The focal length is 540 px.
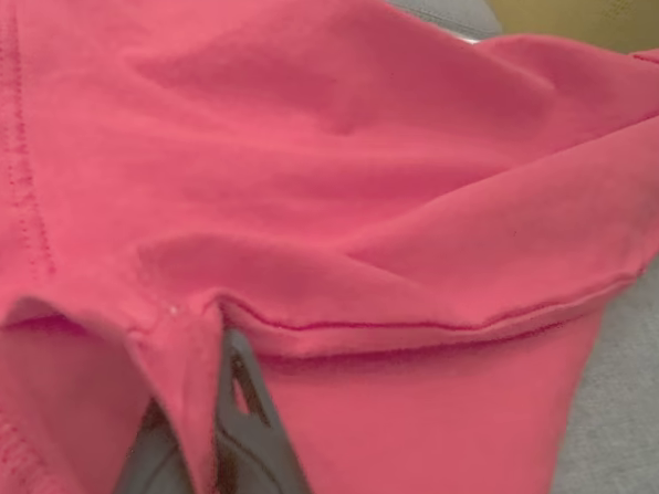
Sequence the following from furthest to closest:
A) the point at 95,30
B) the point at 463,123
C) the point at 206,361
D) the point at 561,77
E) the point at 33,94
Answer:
1. the point at 561,77
2. the point at 463,123
3. the point at 95,30
4. the point at 33,94
5. the point at 206,361

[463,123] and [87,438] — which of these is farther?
[463,123]

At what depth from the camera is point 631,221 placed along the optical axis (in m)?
0.209

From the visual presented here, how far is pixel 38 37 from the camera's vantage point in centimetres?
14.7

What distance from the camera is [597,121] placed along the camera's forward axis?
253 millimetres

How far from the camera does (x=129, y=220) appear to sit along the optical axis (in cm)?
12.5

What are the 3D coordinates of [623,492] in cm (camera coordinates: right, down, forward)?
(7.8, 6.6, 15.6)

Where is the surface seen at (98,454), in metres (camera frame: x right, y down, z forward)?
(-0.041, 0.037, 0.089)

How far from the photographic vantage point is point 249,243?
12.0cm

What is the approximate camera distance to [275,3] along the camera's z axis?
0.602 ft

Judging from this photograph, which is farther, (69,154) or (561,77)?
(561,77)

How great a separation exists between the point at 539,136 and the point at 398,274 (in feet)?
0.386

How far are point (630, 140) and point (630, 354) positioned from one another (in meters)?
0.079

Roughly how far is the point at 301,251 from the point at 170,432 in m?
0.061

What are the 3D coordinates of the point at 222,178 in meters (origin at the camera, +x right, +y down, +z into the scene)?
(-0.029, -0.019, 0.145)

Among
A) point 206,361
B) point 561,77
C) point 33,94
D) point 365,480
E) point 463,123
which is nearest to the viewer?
point 206,361

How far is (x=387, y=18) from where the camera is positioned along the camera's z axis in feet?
0.639

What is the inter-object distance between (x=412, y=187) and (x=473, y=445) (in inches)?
3.19

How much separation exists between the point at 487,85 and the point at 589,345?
0.100 m

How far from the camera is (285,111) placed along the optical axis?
180 mm

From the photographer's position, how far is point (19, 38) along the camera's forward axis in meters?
0.143

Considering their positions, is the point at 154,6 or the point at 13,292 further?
the point at 154,6
